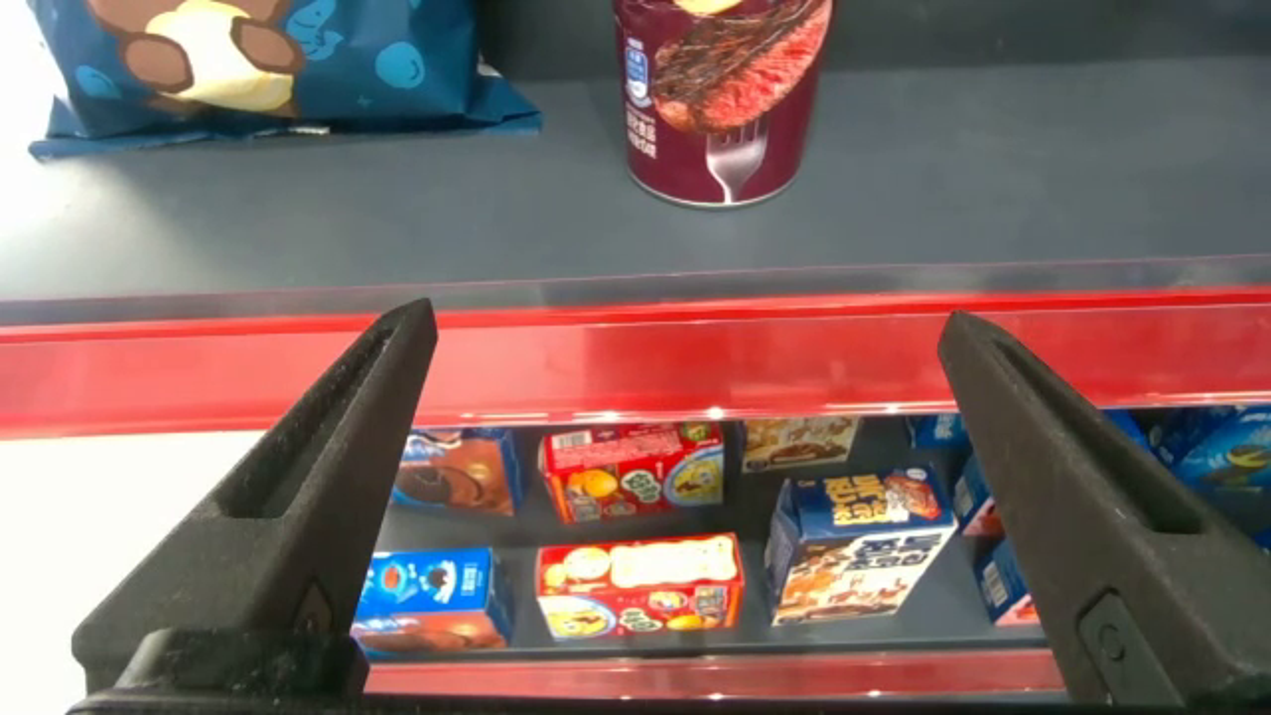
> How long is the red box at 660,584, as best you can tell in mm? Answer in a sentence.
Tip to tip, the red box at 660,584 measures about 144 mm.
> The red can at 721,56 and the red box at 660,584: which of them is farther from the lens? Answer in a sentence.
Seen from the camera, of the red can at 721,56 and the red box at 660,584 the further one is the red box.
